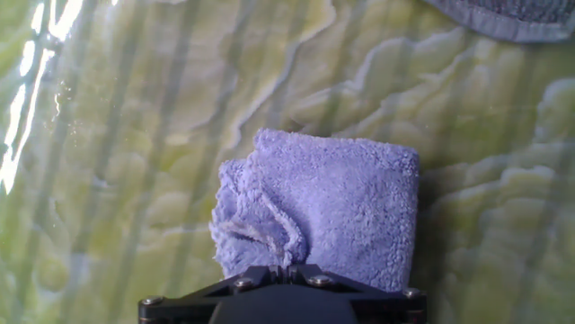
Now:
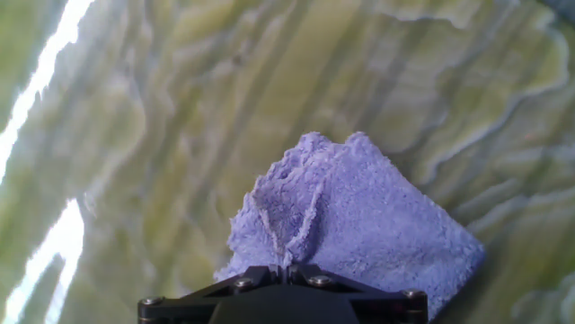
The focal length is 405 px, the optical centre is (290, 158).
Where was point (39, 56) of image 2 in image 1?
out of view
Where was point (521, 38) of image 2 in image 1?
out of view
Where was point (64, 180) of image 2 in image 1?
out of view
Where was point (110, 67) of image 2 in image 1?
out of view
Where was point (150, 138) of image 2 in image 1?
out of view
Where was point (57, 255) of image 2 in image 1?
out of view
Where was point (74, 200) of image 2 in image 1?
out of view
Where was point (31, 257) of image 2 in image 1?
out of view
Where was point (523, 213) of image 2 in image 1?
hidden
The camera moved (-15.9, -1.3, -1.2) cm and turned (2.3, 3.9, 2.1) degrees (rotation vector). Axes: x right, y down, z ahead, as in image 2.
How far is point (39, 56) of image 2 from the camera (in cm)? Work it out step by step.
Match in image 1: out of view, so can't triangulate
Estimated depth ≈ 33.0 cm
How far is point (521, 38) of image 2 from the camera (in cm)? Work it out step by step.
Match in image 1: out of view, so can't triangulate
Estimated depth ≈ 30.6 cm
